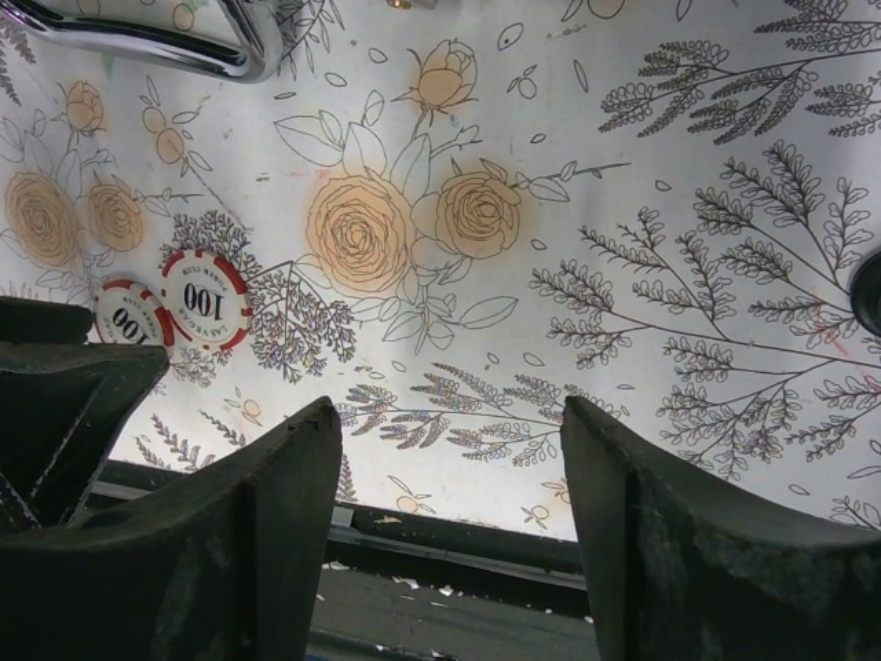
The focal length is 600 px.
Lateral shift needed to align the end effector with the red-and-white chip near <203, 292>?
Close to 3.7in to the left.

Please report the left/right offset of the silver handle near <248, 65> from the gripper.
Around 2.3in to the left.

What is the depth value of the silver handle near <248, 65>?
6.8in, roughly.

I need the approach-axis distance from the fingertips to the red-and-white chip near <203, 292>.
It's 2.9in.

